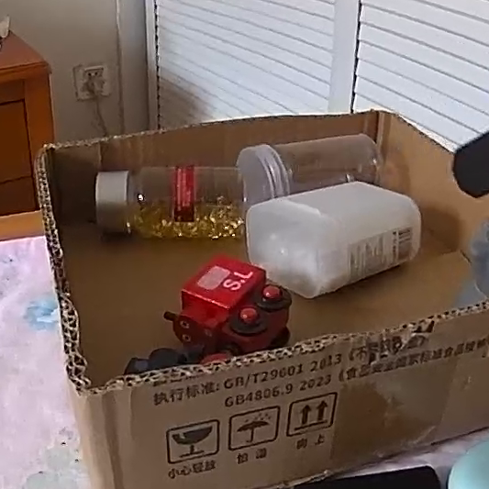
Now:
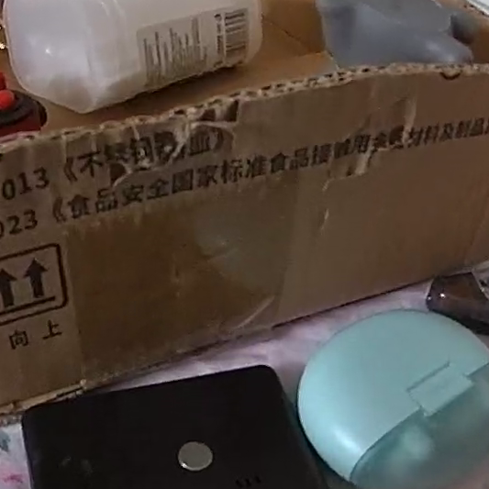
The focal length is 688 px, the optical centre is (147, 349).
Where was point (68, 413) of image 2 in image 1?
[323, 488]
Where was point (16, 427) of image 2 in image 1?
out of view
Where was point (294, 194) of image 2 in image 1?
[454, 368]
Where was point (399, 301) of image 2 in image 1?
out of view
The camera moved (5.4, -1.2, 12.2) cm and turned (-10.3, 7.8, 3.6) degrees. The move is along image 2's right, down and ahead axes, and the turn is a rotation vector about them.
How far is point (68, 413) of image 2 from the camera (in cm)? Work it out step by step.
In image 1: (323, 488)
Lens distortion: too large to triangulate
Depth ≈ 16.6 cm
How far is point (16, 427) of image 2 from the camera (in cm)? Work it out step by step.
In image 1: out of view, so can't triangulate
Depth ≈ 17.4 cm
